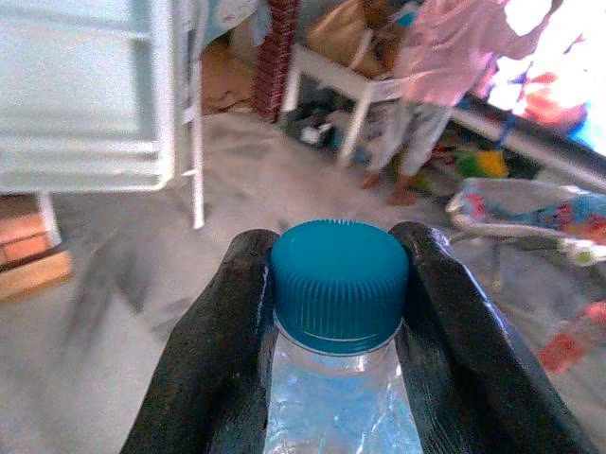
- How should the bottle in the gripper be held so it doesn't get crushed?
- Gently but firmly, without over-squeezing
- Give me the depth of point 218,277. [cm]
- 7.4 centimeters.
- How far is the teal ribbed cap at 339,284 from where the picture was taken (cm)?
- 7.2 centimeters.
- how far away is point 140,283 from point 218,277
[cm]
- 102.0 centimeters.
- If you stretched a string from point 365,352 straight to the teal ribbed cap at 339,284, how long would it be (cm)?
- 1.9 centimeters.
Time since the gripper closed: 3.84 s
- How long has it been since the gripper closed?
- It has been 3.84 s since the gripper closed.
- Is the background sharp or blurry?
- Blurry
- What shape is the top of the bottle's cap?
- Round
